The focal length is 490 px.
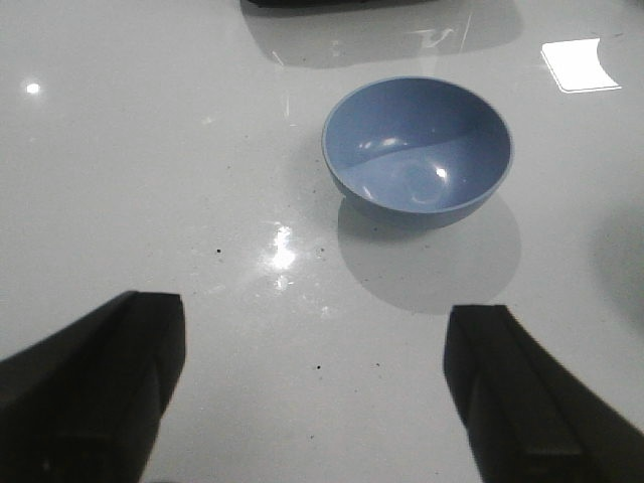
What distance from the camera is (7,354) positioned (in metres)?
0.33

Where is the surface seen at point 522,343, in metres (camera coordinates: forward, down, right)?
(0.093, 0.023, 0.037)

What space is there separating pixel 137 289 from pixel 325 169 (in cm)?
17.4

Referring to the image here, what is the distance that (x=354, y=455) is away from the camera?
287 mm

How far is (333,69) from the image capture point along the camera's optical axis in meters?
0.49

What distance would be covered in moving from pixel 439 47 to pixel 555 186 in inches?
7.70

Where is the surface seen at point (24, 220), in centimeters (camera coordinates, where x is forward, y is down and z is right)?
(39.6, 0.1, -23.7)

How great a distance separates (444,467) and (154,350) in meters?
0.25

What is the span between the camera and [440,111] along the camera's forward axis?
1.318 feet

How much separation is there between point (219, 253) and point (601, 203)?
293 mm

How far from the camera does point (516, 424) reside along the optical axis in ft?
0.24

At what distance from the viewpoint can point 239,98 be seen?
47.1cm

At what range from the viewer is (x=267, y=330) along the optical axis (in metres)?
0.33

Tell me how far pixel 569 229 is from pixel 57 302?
374mm

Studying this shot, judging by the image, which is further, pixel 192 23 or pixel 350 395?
pixel 192 23

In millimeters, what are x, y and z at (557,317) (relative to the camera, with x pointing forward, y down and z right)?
(330, 65, 156)

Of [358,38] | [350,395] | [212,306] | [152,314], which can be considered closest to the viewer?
[152,314]

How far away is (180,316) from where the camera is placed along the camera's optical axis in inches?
4.15

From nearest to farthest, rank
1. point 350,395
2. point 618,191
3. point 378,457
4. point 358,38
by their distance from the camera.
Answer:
point 378,457 < point 350,395 < point 618,191 < point 358,38

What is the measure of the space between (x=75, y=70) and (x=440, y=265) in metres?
0.41

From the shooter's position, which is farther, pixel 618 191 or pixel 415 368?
pixel 618 191

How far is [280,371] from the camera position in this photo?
0.32 m

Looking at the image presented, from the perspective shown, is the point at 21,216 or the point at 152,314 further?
the point at 21,216
